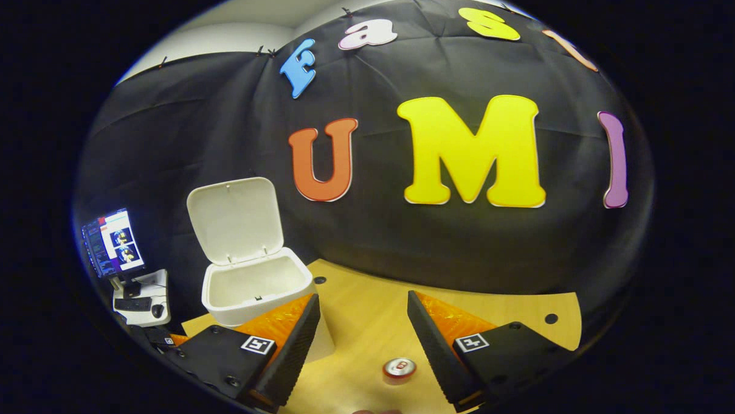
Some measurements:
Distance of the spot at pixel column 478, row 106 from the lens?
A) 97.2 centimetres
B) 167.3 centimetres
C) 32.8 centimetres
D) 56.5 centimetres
C

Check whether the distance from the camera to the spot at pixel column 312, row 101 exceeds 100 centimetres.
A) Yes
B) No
B

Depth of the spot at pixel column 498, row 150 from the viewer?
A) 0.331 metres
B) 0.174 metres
A

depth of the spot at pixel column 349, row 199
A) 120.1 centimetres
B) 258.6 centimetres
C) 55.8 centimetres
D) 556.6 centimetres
C

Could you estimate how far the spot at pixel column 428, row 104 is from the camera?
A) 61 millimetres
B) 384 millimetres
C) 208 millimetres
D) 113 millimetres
B

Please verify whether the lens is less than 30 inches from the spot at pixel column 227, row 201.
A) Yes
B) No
A

